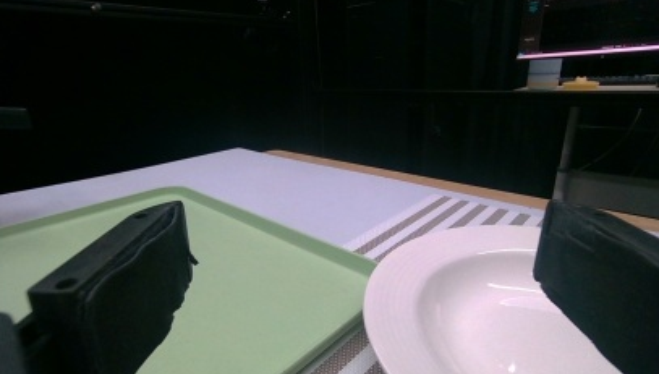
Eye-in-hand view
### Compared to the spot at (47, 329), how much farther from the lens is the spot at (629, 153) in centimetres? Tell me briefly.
by 137.5 cm

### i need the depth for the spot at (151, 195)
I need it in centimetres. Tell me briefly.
About 47.6 cm from the camera.

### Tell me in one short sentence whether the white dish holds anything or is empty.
The white dish looks empty.

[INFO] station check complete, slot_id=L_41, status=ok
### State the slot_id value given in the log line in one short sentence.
The slot_id value is L_41.

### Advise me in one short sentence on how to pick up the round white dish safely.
Grip it gently by the rim and keep it level, since it may be breakable.

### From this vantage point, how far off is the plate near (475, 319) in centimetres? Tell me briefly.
It's about 22.0 cm away.

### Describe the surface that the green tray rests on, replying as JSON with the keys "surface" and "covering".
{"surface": "table with a pale top", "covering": "striped mat over part of it"}

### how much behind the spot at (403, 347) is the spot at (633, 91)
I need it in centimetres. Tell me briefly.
75.7 cm more distance.

